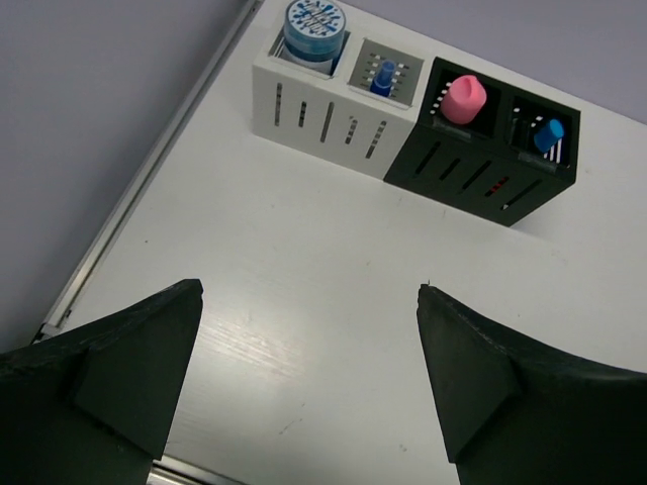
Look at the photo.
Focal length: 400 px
Input: Who's closer to the camera, the point at (539, 171) or the point at (197, 59)? Tell me briefly.
Output: It's the point at (539, 171).
Input: Does the point at (250, 206) or the point at (86, 414) sit farther from the camera? Tell me briefly.
Output: My answer is the point at (250, 206).
Input: Q: distance between the point at (144, 361) and the point at (86, 414) in millimeters? Tell me briefly.
Output: About 25 mm, straight-line.
Input: Would you say the point at (156, 60) lies more than 270 mm from where the camera is? Return a boolean.
Output: true
Input: The point at (306, 228) or the point at (144, 361): which one is nearer the camera? Tell me briefly.
Output: The point at (144, 361) is nearer the lens.
